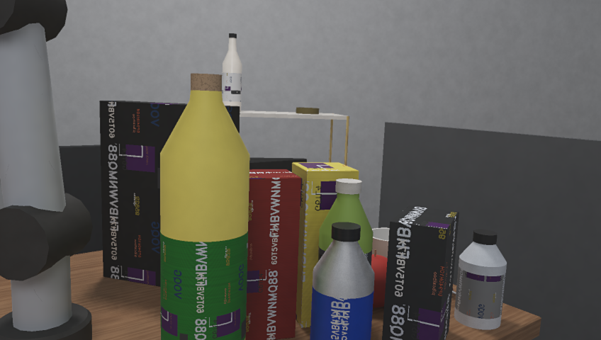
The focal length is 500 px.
depth to the bottle at (480, 282)	641 mm
measured depth of the box at (272, 253)	582 mm
the spot at pixel (258, 327) depth estimate	592 mm
the spot at pixel (149, 274) distance to camera	751 mm
viewer distance to the spot at pixel (7, 32)	486 mm
the spot at pixel (414, 245) z distance from camera	550 mm
the spot at pixel (171, 271)/the spot at pixel (419, 284) closer to camera	the spot at pixel (171, 271)
point-to-point distance the spot at pixel (171, 271)–the box at (272, 253)	140 mm
